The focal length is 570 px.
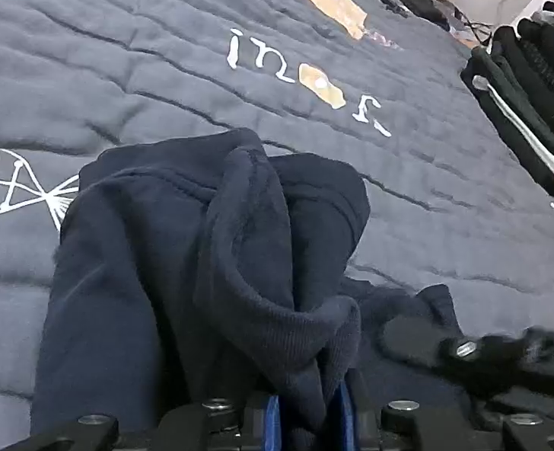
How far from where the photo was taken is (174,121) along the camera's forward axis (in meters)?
0.343

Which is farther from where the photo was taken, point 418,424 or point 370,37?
point 370,37

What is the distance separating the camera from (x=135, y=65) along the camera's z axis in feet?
1.173

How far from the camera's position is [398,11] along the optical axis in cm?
109.6

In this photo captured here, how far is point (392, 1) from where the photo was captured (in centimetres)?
109.4

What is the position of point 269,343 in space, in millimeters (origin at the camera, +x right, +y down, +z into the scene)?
(-2, 24, 116)

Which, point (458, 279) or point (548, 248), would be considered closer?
point (458, 279)

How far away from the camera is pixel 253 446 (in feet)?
0.317

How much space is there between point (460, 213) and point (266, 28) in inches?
10.62

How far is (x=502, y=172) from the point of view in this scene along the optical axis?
726 mm

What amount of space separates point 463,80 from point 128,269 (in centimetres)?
102.0

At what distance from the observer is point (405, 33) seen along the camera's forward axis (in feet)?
3.331

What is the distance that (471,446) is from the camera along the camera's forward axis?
0.082 m

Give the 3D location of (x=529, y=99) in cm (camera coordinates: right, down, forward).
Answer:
(44.3, -22.6, 92.0)

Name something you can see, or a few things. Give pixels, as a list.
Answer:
- dark navy knit garment (176, 273)

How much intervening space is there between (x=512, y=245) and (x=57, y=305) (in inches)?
19.79

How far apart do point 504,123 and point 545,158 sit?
116 millimetres

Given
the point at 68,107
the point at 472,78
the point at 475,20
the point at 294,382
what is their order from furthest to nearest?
the point at 475,20
the point at 472,78
the point at 68,107
the point at 294,382
